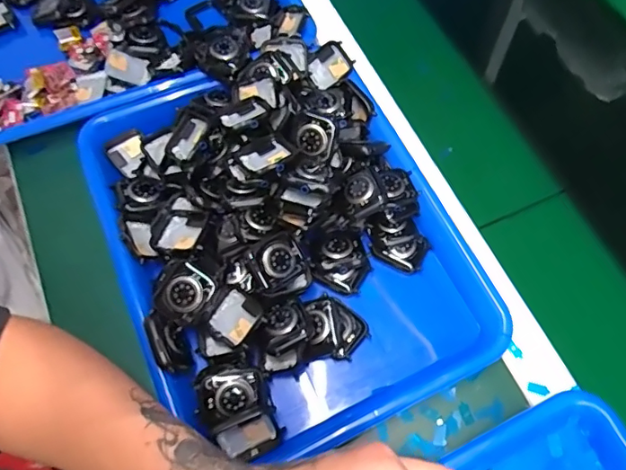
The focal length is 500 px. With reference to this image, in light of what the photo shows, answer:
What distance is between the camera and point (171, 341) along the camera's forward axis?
0.371 m

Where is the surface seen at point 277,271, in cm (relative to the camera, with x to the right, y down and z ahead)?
(-2.5, 2.7, 37.7)

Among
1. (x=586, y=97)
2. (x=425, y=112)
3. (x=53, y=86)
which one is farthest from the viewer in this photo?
(x=425, y=112)

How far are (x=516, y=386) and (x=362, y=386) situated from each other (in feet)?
0.389

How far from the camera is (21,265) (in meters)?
0.684

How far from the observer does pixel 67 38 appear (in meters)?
0.523

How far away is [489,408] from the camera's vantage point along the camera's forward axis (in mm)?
363

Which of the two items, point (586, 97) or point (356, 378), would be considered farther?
point (586, 97)

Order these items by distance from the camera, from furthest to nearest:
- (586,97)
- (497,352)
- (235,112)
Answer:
(586,97) → (235,112) → (497,352)

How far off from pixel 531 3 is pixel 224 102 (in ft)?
2.090

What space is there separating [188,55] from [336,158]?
0.181 meters

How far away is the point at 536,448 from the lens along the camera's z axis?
0.341 metres

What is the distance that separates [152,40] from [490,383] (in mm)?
437

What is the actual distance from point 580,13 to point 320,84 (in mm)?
509

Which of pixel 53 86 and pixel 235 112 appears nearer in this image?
pixel 235 112

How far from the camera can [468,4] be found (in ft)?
2.720

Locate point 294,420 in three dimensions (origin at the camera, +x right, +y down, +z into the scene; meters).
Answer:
(-0.013, 0.133, 0.366)

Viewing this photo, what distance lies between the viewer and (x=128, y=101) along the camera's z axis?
0.471 metres

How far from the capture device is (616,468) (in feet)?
1.077

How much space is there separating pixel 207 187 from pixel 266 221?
6.2cm

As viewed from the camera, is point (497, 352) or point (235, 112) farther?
point (235, 112)

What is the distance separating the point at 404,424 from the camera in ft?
1.194

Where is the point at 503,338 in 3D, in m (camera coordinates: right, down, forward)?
(0.140, 0.076, 0.356)
